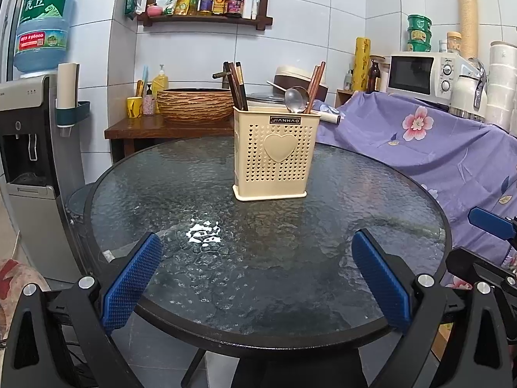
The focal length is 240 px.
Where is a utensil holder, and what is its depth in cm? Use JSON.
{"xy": [275, 158], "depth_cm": 40.2}
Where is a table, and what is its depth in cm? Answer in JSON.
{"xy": [335, 291], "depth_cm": 23.3}
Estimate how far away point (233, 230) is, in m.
0.336
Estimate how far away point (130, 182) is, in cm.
44.2
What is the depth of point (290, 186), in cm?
43.3
